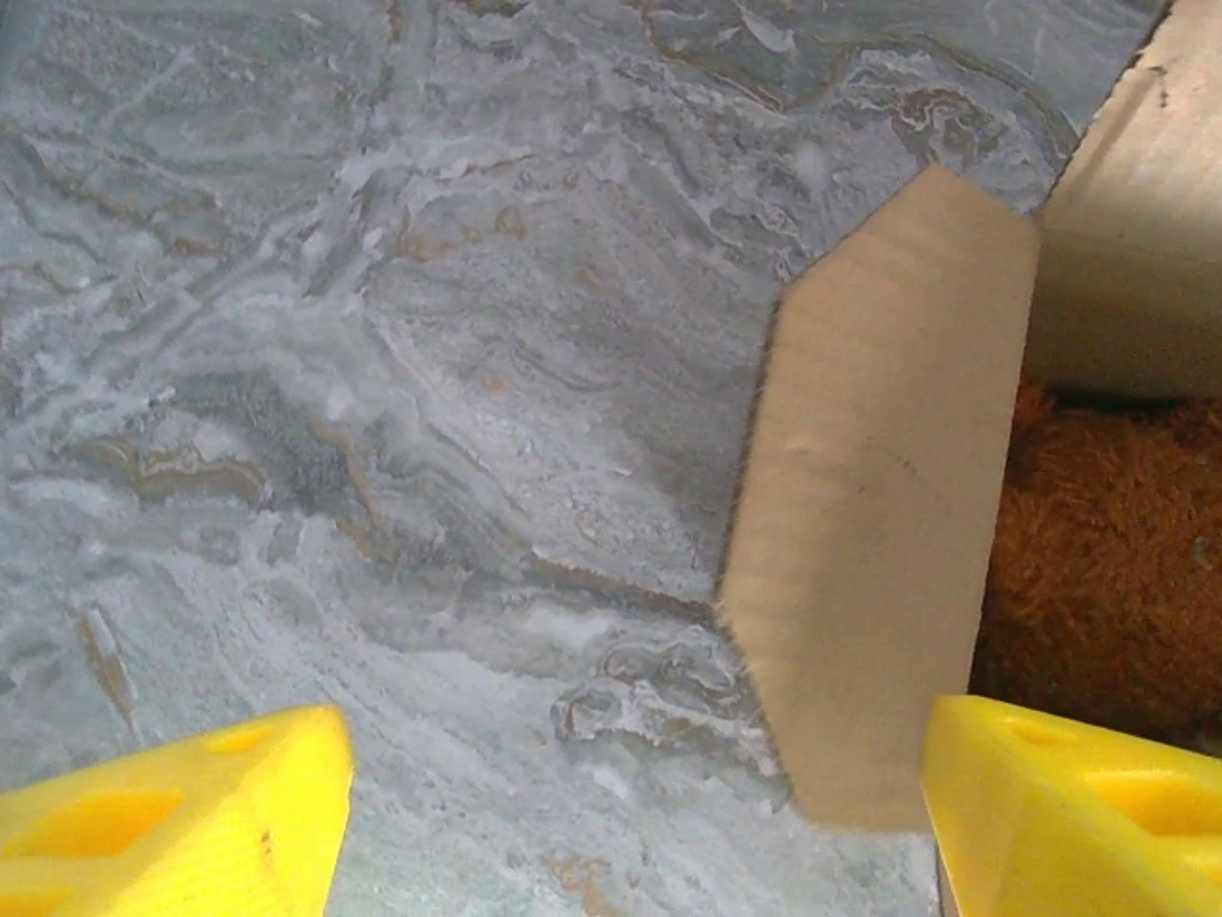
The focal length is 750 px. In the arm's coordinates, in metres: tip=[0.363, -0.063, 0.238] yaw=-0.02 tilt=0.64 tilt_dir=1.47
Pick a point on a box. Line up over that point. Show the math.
Box: pixel (850, 591)
Where the gripper would land: (599, 647)
Offset right in the image ~ 0.043 m
Offset up in the image ~ 0.020 m
Image right, in the arm's axes = (cos(yaw), sin(yaw)) = (cos(-0.02), sin(-0.02)) = (1.000, -0.020)
Image up, in the arm's axes = (-sin(yaw), cos(yaw)) = (0.020, 1.000)
Move = offset right * image right + offset up * image up = 0.043 * (1.000, -0.020) + 0.020 * (0.020, 1.000) = (0.043, 0.019) m
New position = tip + move = (0.363, -0.063) + (0.043, 0.019) = (0.406, -0.044) m
Length of the move = sqrt(0.043**2 + 0.019**2) = 0.047 m
Lined up before the move (within 0.02 m)? 0.047 >= 0.02, so no
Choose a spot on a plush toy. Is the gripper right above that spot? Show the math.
Plush toy: pixel (1100, 629)
Where the gripper would land: (599, 647)
Offset right in the image ~ 0.155 m
Offset up in the image ~ 0.009 m
Image right, in the arm's axes = (cos(yaw), sin(yaw)) = (cos(-0.02), sin(-0.02)) = (1.000, -0.020)
Image up, in the arm's axes = (-sin(yaw), cos(yaw)) = (0.020, 1.000)
Move = offset right * image right + offset up * image up = 0.155 * (1.000, -0.020) + 0.009 * (0.020, 1.000) = (0.155, 0.006) m
New position = tip + move = (0.363, -0.063) + (0.155, 0.006) = (0.518, -0.057) m
Length of the move = sqrt(0.155**2 + 0.006**2) = 0.155 m
Lined up (within 0.02 m)? 0.155 >= 0.02, so no
